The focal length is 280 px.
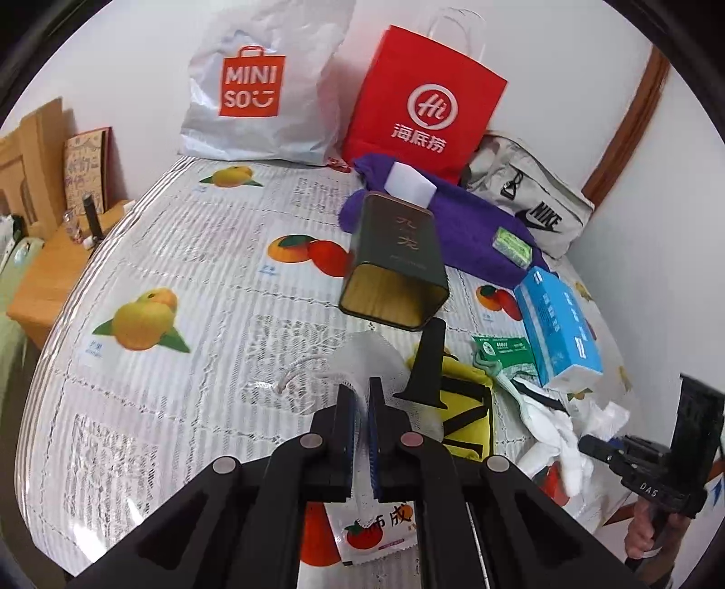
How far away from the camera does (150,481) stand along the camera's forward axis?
4.39 inches

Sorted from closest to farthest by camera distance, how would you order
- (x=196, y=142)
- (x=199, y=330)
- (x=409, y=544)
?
(x=409, y=544) → (x=199, y=330) → (x=196, y=142)

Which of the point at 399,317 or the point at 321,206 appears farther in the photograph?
the point at 321,206

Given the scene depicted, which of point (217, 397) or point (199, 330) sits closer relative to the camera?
point (217, 397)

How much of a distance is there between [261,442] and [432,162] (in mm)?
497

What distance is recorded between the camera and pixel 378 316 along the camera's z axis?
0.797 ft

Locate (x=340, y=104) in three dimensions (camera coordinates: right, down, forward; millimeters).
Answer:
(-29, -361, 377)

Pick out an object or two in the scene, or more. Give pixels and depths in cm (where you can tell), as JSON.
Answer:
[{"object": "tin", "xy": [399, 267], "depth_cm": 20.3}, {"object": "mask", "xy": [363, 363]}]

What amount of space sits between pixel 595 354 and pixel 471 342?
0.18 metres

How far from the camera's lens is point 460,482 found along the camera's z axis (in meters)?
0.06

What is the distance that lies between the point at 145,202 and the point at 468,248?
15.97 inches

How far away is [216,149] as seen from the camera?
325mm

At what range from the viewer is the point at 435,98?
1.109 ft

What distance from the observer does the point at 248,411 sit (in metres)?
0.17

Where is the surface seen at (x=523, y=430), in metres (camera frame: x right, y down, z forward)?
(0.160, 0.112, 0.220)

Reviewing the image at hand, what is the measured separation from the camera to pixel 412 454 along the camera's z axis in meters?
0.07

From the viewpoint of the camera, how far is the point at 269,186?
328 millimetres

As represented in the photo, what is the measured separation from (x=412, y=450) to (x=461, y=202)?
19.49 inches
